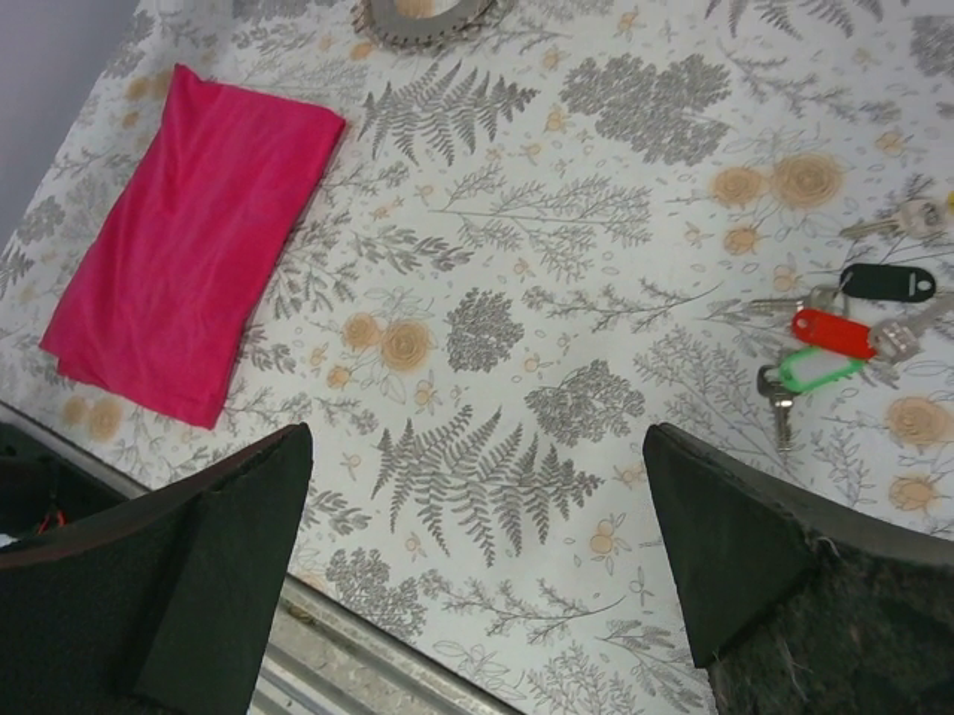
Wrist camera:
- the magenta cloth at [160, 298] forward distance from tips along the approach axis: 27.9 centimetres
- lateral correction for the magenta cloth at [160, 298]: Left
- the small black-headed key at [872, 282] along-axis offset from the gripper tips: 17.1 centimetres
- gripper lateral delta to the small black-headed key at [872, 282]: Right: 22.7 centimetres
